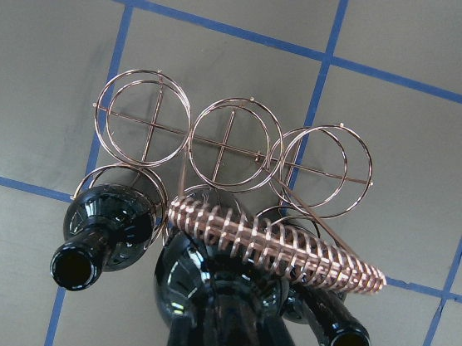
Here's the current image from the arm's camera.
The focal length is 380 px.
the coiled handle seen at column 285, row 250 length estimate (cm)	9.3
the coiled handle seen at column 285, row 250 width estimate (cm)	2.0
